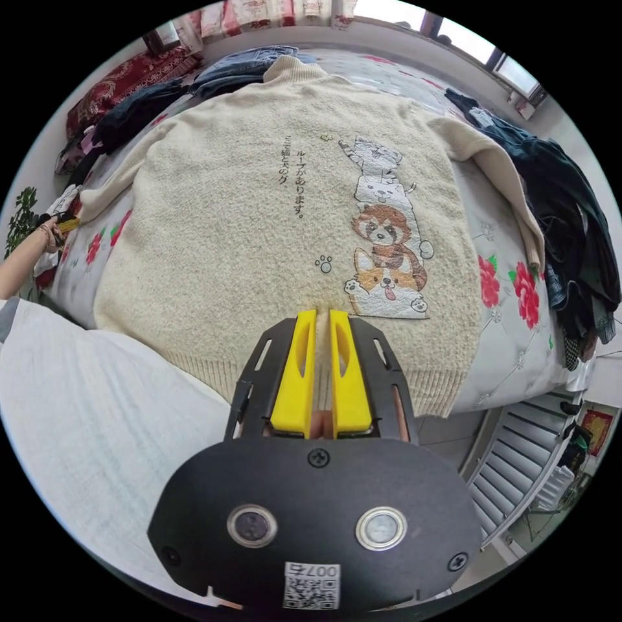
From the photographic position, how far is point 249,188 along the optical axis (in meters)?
0.205

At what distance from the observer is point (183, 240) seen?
0.670ft

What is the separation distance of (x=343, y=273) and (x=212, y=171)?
0.876ft

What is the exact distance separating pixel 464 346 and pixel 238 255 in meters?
0.311

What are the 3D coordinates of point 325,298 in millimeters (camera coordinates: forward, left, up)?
(196, -15, 21)

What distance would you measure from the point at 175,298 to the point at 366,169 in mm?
318

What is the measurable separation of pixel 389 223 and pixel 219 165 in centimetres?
27.5

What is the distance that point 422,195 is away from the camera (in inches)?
8.07

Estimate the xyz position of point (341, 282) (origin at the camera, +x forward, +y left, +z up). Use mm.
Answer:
(198, -34, 39)

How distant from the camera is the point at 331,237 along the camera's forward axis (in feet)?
0.658

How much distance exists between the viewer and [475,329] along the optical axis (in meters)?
0.187

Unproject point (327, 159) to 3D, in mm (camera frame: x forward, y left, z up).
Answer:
(206, -24, 232)

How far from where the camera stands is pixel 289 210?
203 mm

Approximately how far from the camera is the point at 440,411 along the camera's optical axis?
192 mm

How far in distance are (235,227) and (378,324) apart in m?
0.211

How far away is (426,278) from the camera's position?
0.647 feet

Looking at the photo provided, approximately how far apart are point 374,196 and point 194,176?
28.4 cm

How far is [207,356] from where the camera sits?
0.639 ft
